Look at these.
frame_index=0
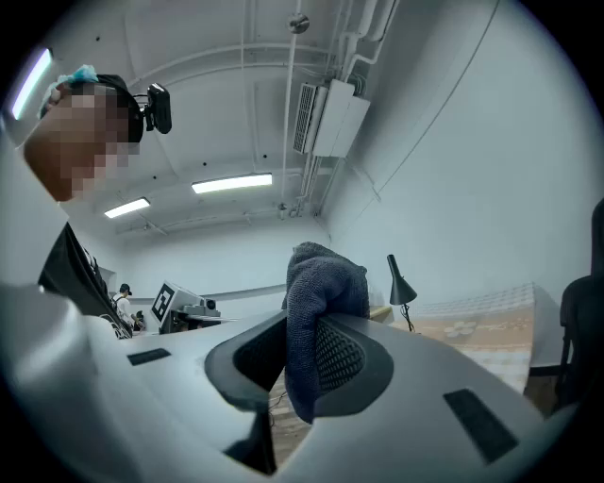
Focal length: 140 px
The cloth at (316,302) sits 0.1 m from the camera.
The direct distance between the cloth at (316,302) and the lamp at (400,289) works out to 0.7 m.
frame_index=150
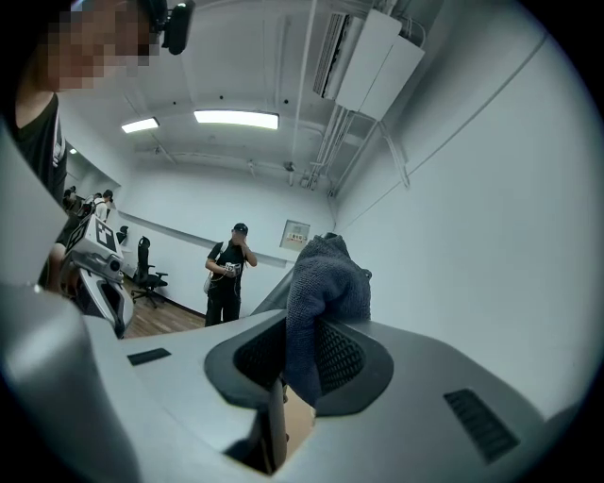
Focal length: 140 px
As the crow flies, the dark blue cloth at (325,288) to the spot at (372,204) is 1.7 m.
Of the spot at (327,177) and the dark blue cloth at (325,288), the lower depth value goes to the dark blue cloth at (325,288).
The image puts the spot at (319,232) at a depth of 2.8 m.
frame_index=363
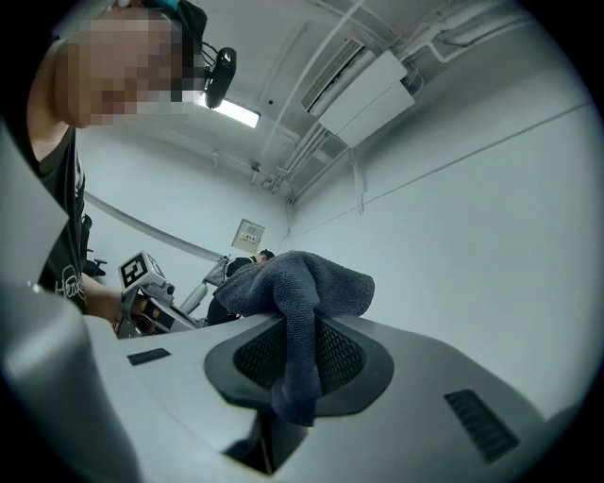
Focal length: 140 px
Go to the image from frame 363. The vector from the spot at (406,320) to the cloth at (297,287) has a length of 0.9 m.
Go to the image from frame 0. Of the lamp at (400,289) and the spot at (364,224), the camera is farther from the spot at (364,224).
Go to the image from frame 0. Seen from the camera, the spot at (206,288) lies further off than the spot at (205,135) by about 1.0 m.
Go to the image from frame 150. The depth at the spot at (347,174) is 2.3 m.
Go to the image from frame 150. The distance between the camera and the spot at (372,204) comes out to 1.5 m.
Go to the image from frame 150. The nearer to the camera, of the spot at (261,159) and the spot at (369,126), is the spot at (369,126).
